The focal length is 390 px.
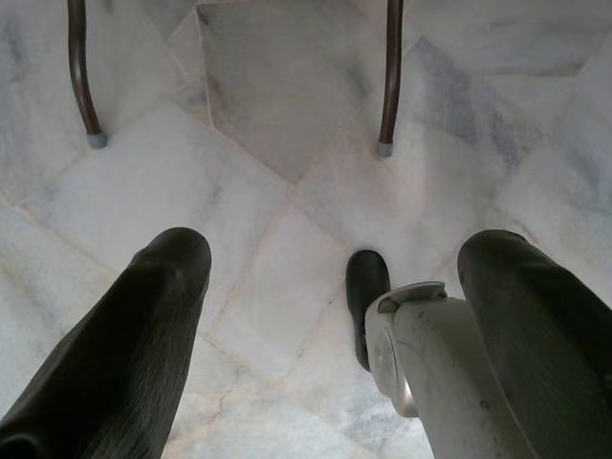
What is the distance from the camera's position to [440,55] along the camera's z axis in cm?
62.9

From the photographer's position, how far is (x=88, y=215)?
0.61 meters

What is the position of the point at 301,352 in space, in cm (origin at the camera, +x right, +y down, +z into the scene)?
(-1.5, 19.6, 61.0)

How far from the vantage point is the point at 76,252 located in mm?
610

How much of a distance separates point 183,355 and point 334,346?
1.826 feet

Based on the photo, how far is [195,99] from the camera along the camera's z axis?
61.7 centimetres

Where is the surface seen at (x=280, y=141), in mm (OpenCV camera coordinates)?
(-49, -139, 618)

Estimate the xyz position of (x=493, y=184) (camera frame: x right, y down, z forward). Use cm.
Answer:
(29.7, -7.2, 62.6)

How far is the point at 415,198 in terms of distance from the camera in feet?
2.04

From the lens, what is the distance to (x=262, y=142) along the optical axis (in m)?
0.62

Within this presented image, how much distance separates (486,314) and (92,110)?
626 mm

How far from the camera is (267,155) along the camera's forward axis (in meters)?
0.62

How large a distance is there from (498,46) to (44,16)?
2.430 ft

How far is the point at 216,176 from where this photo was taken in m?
0.61

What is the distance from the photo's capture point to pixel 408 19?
628mm

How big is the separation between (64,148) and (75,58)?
159 millimetres

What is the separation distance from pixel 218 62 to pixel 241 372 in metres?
0.50

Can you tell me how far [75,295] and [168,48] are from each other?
0.42m
